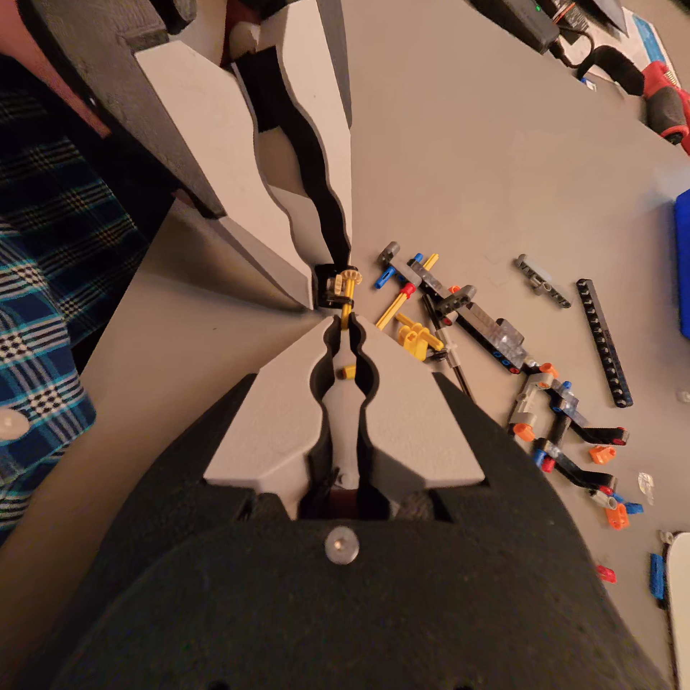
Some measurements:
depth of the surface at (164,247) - 5.7 inches
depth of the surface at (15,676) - 3.7 inches
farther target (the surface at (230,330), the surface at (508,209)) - The surface at (508,209)
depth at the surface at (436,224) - 8.2 inches
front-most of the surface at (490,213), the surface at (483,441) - The surface at (483,441)
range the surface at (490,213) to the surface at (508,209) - 0.9 inches
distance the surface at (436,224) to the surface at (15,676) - 11.2 inches
